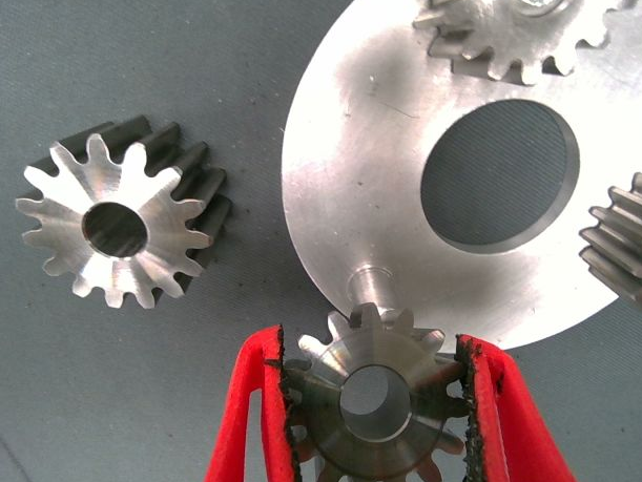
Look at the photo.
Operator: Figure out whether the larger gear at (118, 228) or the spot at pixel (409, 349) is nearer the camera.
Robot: spot at pixel (409, 349)
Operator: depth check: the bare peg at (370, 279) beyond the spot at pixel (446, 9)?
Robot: yep
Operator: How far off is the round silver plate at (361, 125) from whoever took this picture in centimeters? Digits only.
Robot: 11.4
